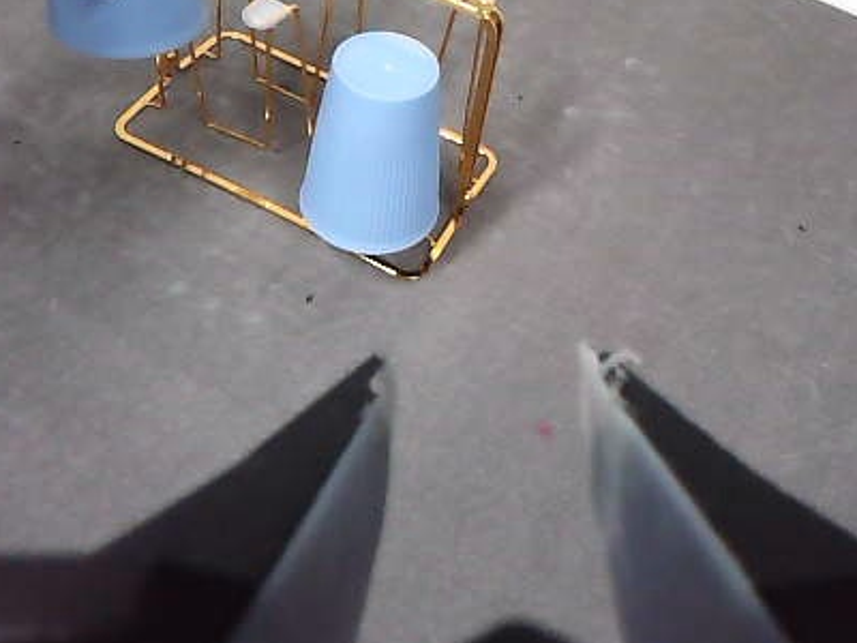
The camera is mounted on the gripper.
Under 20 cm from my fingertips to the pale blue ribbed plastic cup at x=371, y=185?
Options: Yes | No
No
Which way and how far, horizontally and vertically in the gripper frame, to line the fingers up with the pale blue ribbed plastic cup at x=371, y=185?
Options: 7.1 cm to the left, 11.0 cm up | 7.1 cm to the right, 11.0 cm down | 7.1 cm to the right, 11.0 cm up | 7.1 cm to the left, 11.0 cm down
7.1 cm to the left, 11.0 cm down
